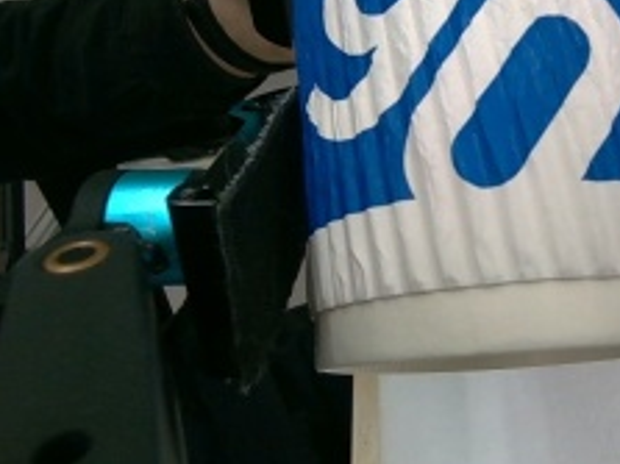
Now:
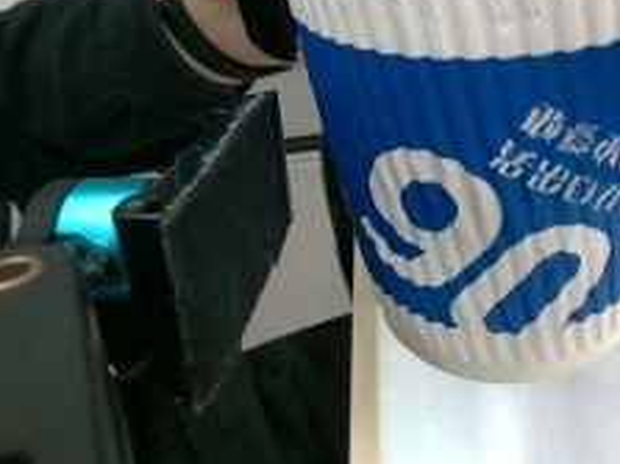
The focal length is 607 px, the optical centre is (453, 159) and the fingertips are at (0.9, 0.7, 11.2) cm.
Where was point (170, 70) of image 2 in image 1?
[192, 62]
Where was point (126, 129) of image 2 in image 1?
[145, 113]
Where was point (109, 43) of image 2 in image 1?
[134, 34]
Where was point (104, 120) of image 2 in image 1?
[125, 105]
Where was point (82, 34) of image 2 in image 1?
[108, 26]
